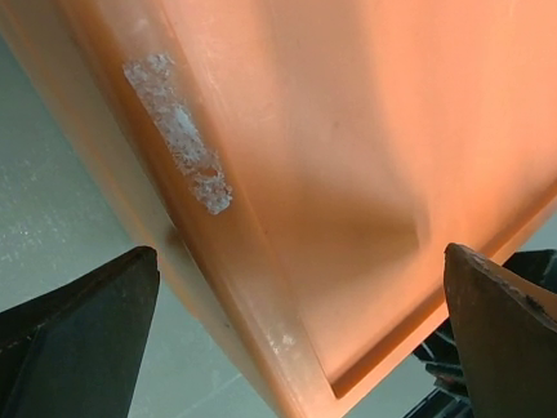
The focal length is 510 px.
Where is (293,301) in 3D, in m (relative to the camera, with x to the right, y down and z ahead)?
(0.004, 0.023, 0.125)

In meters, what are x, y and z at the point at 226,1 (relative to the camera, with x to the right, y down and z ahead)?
(-0.009, -0.037, 0.089)

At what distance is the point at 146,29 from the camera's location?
0.272 feet

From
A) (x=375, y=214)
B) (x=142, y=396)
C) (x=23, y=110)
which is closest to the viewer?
(x=375, y=214)

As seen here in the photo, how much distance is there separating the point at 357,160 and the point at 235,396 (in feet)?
0.884

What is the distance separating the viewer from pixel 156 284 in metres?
0.152

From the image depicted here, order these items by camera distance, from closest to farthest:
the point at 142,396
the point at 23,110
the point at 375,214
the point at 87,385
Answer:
the point at 87,385
the point at 375,214
the point at 23,110
the point at 142,396

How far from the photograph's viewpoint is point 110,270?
12.4 centimetres

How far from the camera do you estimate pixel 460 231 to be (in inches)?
6.33

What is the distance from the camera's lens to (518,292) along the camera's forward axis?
0.101 meters

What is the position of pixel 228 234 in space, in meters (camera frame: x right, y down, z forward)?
(-0.010, 0.005, 0.107)

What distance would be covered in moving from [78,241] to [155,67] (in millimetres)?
180

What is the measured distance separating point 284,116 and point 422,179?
0.172 ft

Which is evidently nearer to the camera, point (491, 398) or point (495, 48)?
point (491, 398)

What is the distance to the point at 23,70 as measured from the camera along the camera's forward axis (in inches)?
8.08

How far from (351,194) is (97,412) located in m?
0.075

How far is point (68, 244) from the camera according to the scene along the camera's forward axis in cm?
24.3

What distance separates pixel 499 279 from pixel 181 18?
8.3 centimetres

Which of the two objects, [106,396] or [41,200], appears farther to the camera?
[41,200]

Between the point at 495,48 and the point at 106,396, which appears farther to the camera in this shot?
the point at 495,48

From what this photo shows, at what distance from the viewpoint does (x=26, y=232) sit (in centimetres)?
23.0

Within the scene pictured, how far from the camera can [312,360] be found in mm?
136

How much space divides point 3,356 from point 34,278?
0.179 metres
